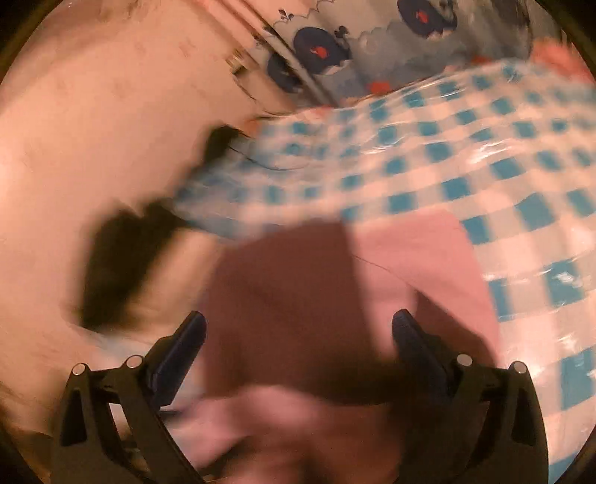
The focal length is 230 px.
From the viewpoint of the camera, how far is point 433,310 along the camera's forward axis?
0.427 feet

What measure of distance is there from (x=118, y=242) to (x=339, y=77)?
941 mm

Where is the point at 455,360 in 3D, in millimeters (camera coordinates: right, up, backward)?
(58, -42, -63)

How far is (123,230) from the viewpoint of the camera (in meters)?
0.437

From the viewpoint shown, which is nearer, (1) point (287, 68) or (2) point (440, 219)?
(2) point (440, 219)

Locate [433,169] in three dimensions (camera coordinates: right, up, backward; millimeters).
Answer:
(266, 155, -382)

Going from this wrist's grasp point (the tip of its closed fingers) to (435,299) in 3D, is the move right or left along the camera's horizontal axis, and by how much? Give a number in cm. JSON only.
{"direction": "right", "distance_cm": 9.1}

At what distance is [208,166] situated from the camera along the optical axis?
68.4 centimetres

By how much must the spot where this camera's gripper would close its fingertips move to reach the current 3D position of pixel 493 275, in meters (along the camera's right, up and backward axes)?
(0.223, 0.004, -0.063)

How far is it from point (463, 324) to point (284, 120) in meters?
0.795

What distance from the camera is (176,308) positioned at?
46.2 cm

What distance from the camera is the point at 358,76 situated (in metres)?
0.716

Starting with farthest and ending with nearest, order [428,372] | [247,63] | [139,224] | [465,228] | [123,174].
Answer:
[247,63]
[123,174]
[139,224]
[465,228]
[428,372]

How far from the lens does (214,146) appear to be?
26.76 inches

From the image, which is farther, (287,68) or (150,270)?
(287,68)

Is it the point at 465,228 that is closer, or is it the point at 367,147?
the point at 465,228

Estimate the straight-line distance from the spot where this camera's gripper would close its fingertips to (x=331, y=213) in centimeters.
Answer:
40.0

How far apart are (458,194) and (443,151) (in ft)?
0.441

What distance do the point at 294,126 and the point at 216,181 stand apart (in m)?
0.320

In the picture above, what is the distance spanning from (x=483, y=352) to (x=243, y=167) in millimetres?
735

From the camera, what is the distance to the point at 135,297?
0.397 metres

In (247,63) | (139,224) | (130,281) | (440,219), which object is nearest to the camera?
(440,219)

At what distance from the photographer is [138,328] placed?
42.9cm

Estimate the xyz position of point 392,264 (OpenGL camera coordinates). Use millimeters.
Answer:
(73, -13, -169)

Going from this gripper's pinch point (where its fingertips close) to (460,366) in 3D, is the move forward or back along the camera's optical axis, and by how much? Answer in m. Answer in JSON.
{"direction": "back", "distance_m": 0.070}

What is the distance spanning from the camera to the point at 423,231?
161 millimetres

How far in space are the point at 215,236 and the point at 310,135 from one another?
0.447 m
